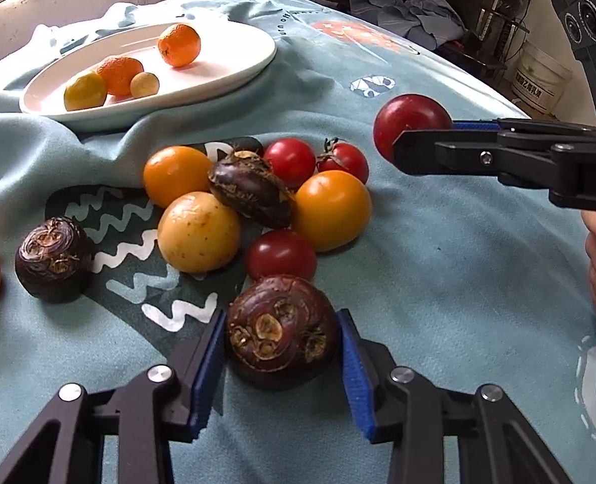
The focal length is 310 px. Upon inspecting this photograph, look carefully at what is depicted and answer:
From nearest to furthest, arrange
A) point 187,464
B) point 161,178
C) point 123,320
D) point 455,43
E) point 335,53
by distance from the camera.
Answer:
1. point 187,464
2. point 123,320
3. point 161,178
4. point 335,53
5. point 455,43

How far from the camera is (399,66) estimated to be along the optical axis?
12.42 inches

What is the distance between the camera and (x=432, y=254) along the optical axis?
164 millimetres

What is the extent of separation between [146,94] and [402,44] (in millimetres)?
406

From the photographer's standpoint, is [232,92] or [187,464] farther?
[232,92]

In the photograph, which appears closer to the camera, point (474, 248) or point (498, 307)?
point (498, 307)

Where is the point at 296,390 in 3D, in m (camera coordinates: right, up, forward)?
(0.000, -0.060, 0.114)

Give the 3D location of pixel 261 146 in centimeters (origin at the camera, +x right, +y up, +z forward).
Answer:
(-2.2, 5.9, 18.3)

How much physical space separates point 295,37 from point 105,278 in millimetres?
329

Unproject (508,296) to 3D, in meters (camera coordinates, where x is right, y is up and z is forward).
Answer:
(0.125, -0.033, 0.149)

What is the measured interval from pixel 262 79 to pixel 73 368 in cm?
23.2

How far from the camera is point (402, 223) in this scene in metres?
0.18

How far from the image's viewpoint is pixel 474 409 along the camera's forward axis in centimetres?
6.5

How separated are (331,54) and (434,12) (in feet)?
3.59

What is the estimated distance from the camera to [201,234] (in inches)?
4.73

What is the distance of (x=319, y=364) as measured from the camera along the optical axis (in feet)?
0.33

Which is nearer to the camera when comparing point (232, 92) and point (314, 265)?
point (314, 265)

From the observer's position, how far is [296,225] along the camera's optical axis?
14.3cm

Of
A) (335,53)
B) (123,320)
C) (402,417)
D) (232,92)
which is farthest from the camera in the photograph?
(335,53)

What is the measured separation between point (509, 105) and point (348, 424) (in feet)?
1.52

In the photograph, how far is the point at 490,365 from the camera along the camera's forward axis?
0.12 meters

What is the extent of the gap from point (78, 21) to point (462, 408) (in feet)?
4.01

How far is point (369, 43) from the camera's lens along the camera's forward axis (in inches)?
13.95
